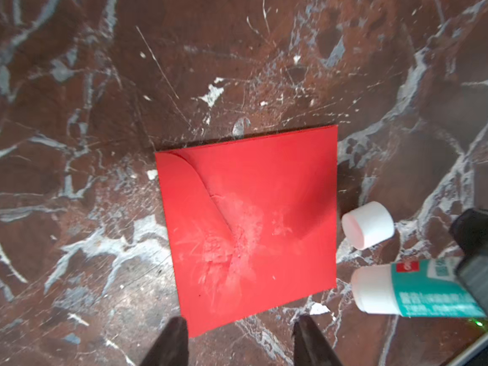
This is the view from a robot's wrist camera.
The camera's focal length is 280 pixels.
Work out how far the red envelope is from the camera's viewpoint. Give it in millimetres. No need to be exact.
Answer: 173
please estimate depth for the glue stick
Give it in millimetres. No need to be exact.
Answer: 130
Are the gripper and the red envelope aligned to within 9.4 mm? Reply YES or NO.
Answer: NO
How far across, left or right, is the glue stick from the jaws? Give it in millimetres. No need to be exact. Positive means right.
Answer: 74
